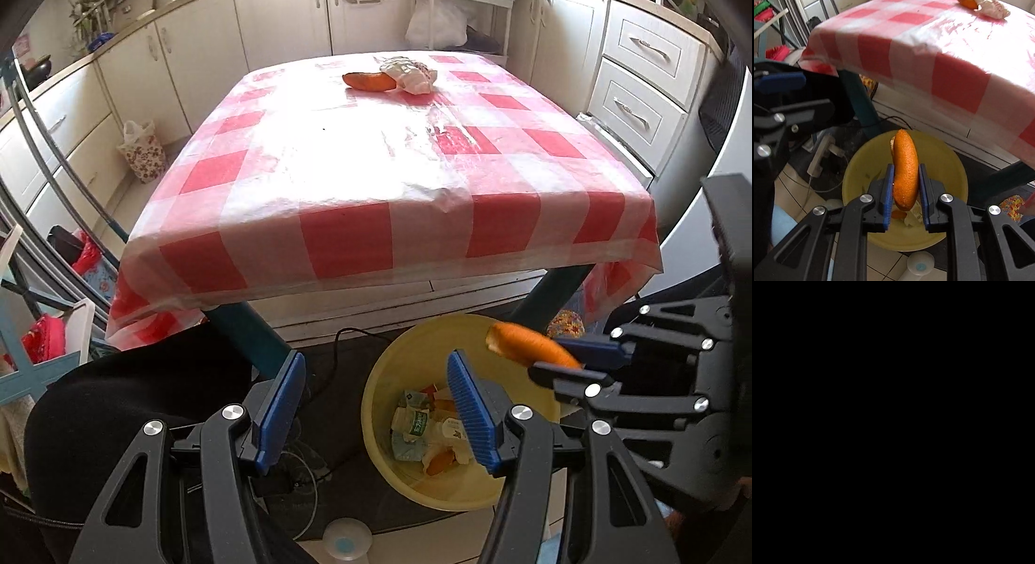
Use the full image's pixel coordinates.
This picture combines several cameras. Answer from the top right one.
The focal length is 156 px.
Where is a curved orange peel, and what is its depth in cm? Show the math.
Location: (906, 171)
Edges: (894, 171), (918, 170)
Size in the image = √((918 − 894)² + (171 − 170)²) = 24 px
Actual size ≈ 1.7 cm
Distance = focal length × actual size / size in the image = 156 × 1.7 / 24 = 11.0 cm
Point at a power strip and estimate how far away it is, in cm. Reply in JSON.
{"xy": [819, 157], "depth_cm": 48.3}
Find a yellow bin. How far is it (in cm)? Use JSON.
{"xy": [954, 176], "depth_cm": 26.3}
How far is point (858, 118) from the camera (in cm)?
46.5
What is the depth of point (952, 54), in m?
0.13
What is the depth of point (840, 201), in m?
0.45
